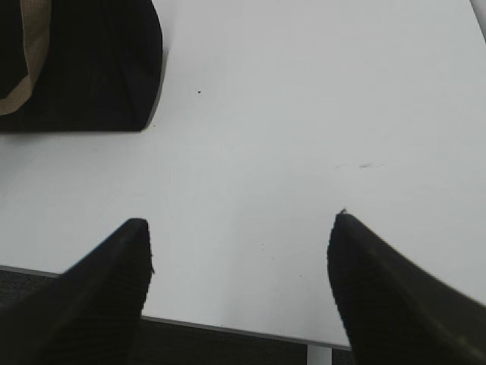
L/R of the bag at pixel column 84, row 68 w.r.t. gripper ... Left
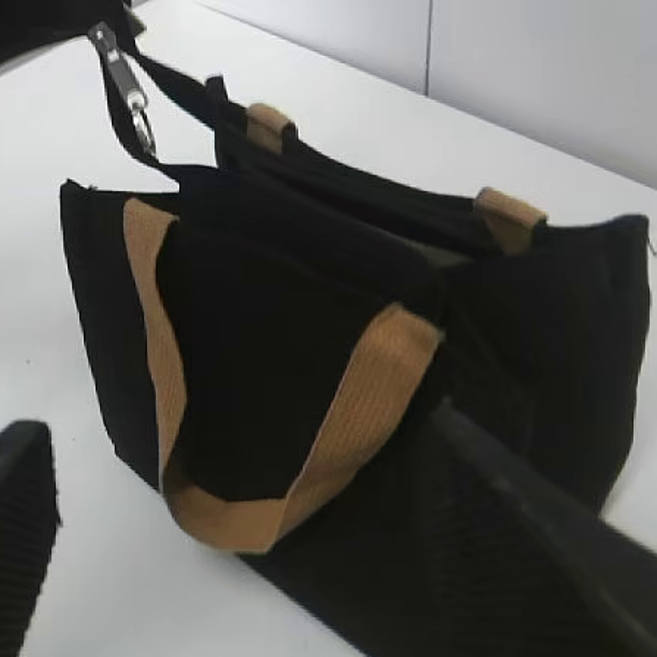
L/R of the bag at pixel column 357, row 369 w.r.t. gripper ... Right
